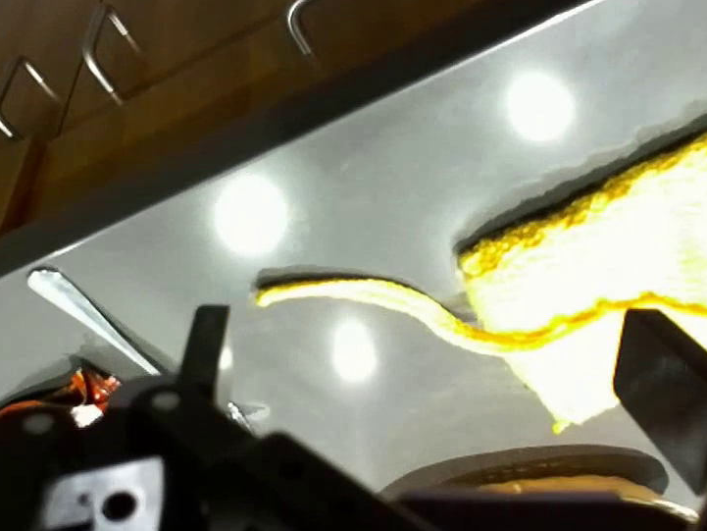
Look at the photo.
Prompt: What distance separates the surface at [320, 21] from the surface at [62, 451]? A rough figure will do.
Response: 0.36 meters

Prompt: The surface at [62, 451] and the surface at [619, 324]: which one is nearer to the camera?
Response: the surface at [62, 451]

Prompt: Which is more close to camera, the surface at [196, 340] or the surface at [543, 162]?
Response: the surface at [196, 340]

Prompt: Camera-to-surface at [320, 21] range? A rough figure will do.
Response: 0.42 meters

